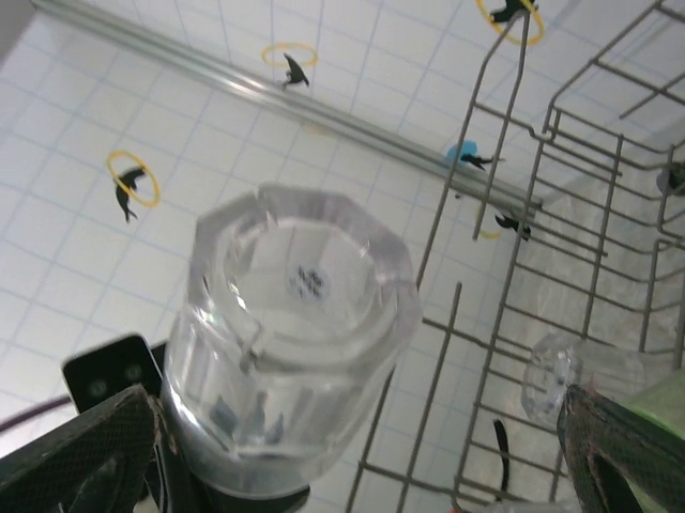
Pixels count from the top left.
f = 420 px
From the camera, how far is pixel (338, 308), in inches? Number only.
4.3
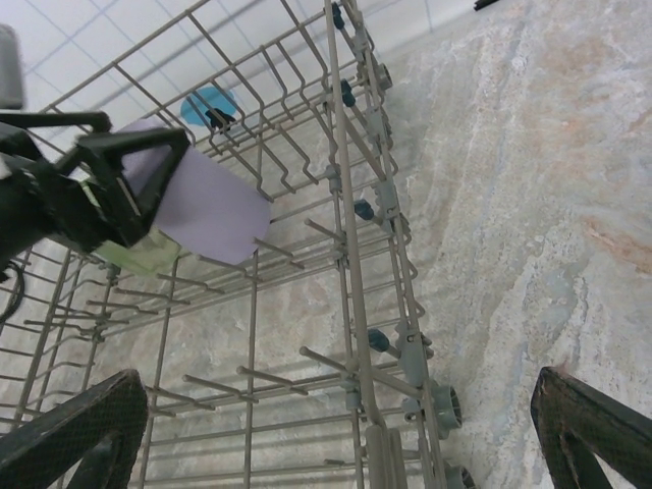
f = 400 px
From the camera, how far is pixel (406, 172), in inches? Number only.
14.9
